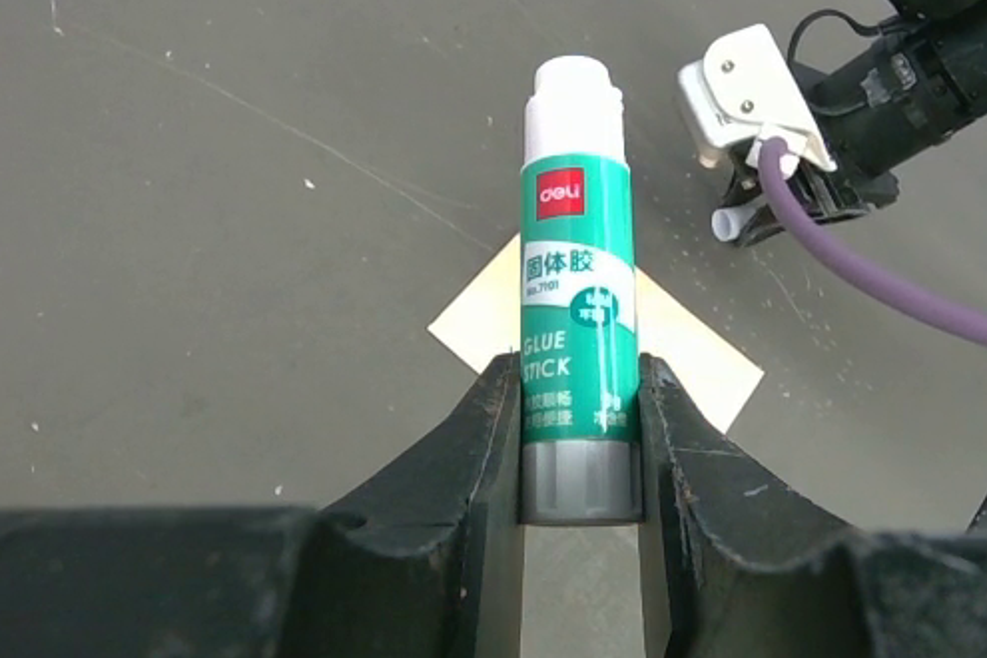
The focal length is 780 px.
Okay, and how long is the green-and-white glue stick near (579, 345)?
Approx. 8.0 cm.

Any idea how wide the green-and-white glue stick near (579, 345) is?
Approx. 1.9 cm.

